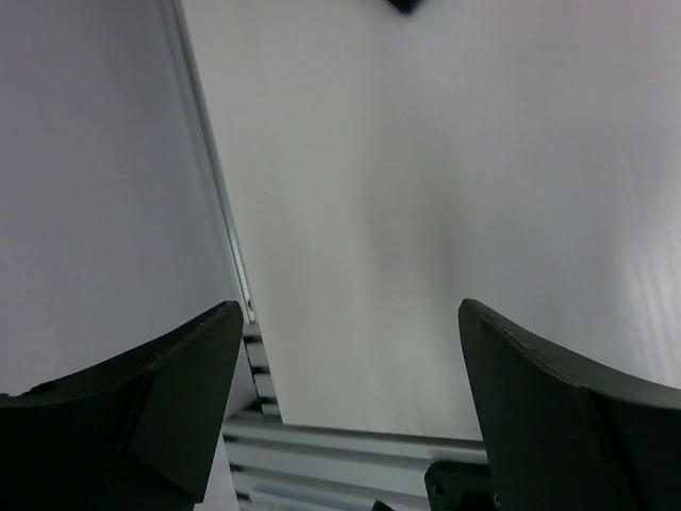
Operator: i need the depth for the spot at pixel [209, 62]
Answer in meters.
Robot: I'd estimate 0.33 meters.
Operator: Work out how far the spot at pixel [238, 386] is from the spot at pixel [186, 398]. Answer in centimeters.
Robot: Approximately 33 centimeters.
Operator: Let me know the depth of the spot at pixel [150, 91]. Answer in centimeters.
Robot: The camera is 38 centimeters from the spot at pixel [150, 91].
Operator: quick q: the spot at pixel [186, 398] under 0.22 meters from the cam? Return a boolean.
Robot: true
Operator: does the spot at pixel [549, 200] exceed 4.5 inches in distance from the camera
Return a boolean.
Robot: true
